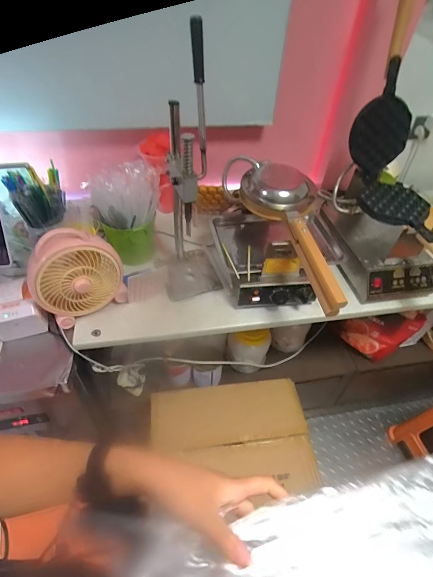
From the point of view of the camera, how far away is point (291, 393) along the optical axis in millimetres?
1034

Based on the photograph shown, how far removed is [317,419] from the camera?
1.48 metres

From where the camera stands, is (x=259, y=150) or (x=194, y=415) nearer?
(x=194, y=415)

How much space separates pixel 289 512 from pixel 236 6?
87.2 cm

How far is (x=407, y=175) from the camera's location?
4.553 ft

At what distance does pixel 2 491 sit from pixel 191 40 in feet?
2.43

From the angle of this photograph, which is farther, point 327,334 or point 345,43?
point 327,334

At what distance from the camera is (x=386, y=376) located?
1342 millimetres

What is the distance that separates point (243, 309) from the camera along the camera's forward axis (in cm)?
92.2

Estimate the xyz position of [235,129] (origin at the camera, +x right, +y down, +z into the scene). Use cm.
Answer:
(6.1, -51.6, 109.4)

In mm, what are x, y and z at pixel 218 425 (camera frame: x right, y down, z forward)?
(5, 408, 1009)

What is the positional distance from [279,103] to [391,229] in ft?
1.76

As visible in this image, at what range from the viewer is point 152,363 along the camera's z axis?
1.07m

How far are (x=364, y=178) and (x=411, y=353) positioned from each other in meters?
0.72

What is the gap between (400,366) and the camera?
132.5cm

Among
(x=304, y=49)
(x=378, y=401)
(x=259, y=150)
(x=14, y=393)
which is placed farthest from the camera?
(x=378, y=401)

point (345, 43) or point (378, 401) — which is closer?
point (345, 43)

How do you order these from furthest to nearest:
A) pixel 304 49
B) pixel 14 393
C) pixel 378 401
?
pixel 378 401, pixel 304 49, pixel 14 393

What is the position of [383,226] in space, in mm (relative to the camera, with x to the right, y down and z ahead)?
(517, -191, 1043)

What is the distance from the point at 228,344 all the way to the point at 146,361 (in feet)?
0.90

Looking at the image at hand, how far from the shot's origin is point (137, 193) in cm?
88.8

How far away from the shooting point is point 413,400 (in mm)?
1543

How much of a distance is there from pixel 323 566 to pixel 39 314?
74.6 cm
